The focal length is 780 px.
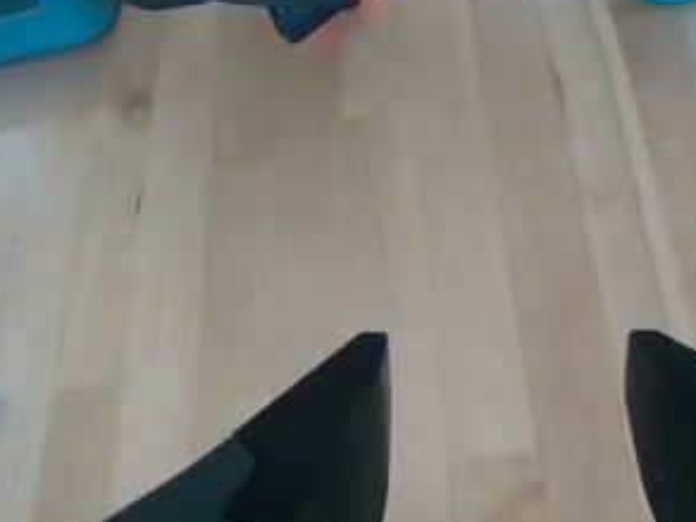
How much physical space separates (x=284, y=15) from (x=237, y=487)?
46.2cm

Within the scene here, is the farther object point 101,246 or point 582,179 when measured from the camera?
point 101,246

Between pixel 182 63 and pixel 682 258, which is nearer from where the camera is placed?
pixel 682 258

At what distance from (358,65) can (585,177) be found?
18.5 centimetres

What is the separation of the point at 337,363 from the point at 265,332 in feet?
1.265

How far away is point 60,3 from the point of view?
0.591 metres

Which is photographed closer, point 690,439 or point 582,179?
point 690,439

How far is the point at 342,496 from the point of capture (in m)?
0.075

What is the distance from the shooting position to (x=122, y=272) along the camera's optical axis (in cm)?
52.6

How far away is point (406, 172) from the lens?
499mm

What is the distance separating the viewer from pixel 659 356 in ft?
0.318

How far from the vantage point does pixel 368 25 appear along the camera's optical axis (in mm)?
566

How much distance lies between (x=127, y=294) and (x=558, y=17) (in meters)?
0.342

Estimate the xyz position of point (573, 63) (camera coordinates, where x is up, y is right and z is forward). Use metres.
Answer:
(0.132, 0.150, 0.501)

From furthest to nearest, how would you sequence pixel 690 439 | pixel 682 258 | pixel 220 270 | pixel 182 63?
1. pixel 182 63
2. pixel 220 270
3. pixel 682 258
4. pixel 690 439

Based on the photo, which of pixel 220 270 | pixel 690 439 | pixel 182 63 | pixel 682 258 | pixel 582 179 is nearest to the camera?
pixel 690 439

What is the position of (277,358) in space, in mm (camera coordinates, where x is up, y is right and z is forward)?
(-57, -40, 466)

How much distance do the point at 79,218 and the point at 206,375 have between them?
0.162 m

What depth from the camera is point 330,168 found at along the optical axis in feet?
1.697

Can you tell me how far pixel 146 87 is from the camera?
0.598 m

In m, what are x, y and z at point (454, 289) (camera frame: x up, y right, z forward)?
(-0.016, 0.063, 0.453)

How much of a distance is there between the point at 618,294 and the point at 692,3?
0.221 m

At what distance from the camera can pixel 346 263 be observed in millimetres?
482
